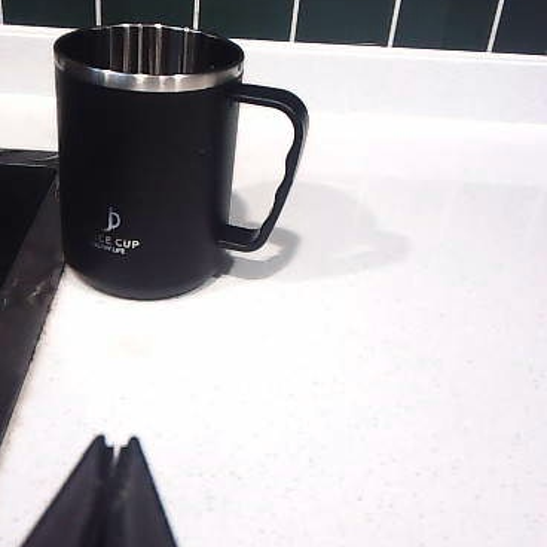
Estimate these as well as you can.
How far does the mug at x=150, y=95 lie from the point of view of this shot in cm? Number only.

27.5

Hey, is the hand aimed at the mug to within about 1 centimetre?

no

